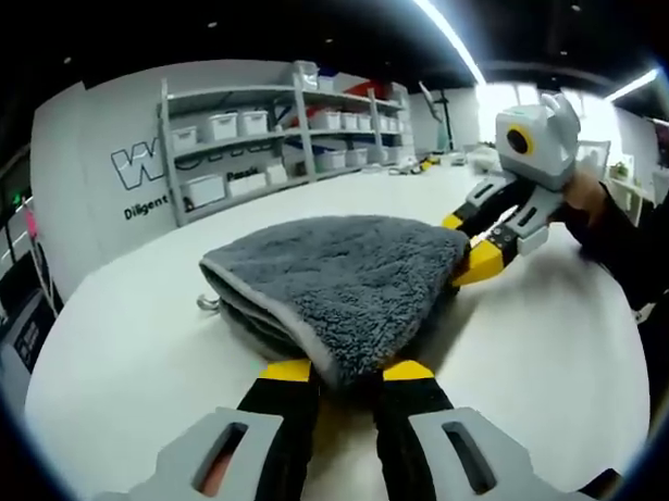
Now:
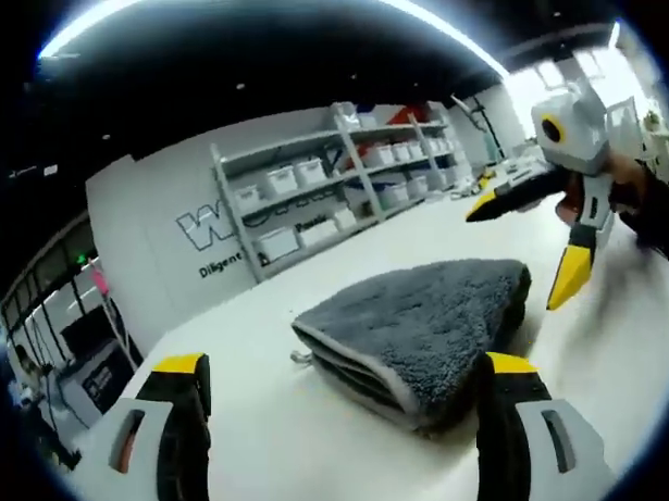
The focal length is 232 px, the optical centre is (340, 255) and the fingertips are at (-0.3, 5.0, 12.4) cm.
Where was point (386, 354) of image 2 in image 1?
[303, 305]
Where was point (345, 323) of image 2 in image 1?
[257, 264]
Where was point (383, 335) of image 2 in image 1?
[299, 280]
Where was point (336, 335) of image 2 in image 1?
[246, 276]
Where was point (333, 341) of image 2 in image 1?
[242, 284]
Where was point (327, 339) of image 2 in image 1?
[236, 281]
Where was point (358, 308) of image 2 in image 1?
[275, 249]
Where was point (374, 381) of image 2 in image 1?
[287, 339]
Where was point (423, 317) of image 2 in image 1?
[350, 266]
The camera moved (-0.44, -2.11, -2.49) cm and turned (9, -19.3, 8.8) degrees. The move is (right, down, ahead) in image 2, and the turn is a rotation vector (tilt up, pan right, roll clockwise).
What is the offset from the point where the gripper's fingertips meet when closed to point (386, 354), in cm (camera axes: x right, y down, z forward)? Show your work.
Same point in image 1: (303, 305)
Lens distortion: too large to triangulate
Depth ≈ 13.0 cm
Right of the camera ≈ 2.8 cm
Down from the camera ≈ 6.0 cm
From the fingertips = (right, down, depth) - fingertips = (2.8, 6.0, 13.0) - (-0.3, 5.0, 12.4) = (3.1, 1.0, 0.6) cm
Between the fingers? maybe
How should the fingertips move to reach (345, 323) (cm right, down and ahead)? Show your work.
Same point in image 1: (257, 264)
Lens distortion: too large to triangulate
Depth ≈ 19.5 cm
Right of the camera ≈ 0.4 cm
Down from the camera ≈ 5.9 cm
From the fingertips = (right, down, depth) - fingertips = (0.4, 5.9, 19.5) - (-0.3, 5.0, 12.4) = (0.7, 0.9, 7.1) cm
Between the fingers? no
